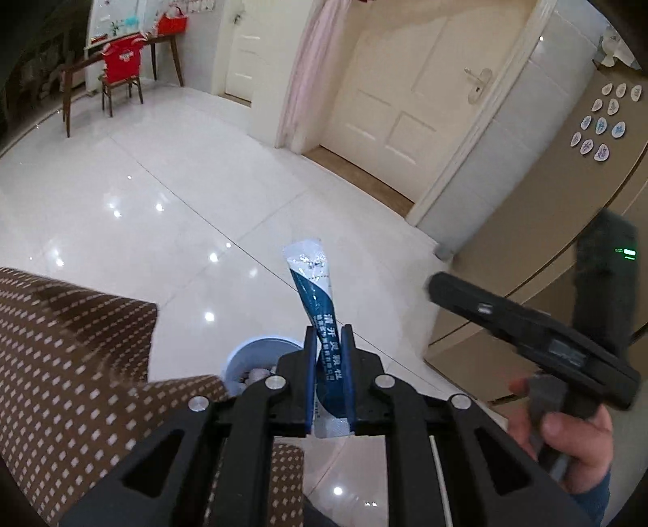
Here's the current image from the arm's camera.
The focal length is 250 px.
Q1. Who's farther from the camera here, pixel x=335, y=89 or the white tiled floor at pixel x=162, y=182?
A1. Pixel x=335, y=89

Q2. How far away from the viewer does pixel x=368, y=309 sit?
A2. 39.9 inches

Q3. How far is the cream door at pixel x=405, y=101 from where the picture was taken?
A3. 47.7 inches

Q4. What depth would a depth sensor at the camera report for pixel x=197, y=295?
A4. 32.3 inches

